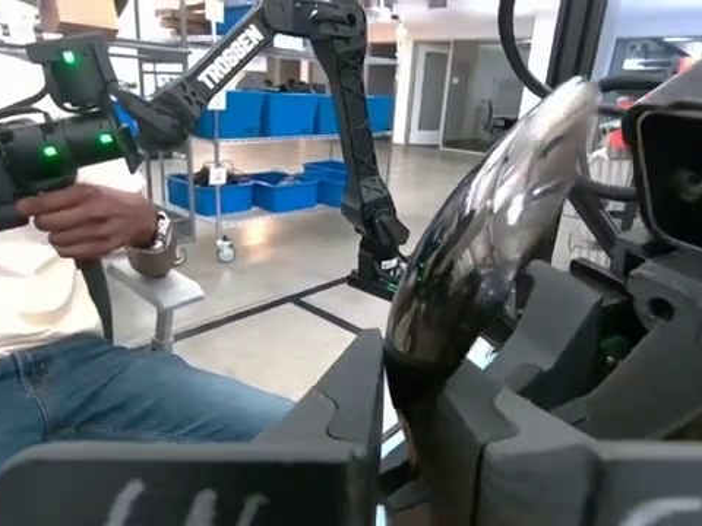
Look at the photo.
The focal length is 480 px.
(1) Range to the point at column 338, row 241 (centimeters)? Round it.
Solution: 342 centimeters
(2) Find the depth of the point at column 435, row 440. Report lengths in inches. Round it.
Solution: 3 inches
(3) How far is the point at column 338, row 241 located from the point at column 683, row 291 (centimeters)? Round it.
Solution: 331 centimeters
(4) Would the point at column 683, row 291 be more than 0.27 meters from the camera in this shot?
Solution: No
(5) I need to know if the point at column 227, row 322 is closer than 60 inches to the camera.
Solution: No
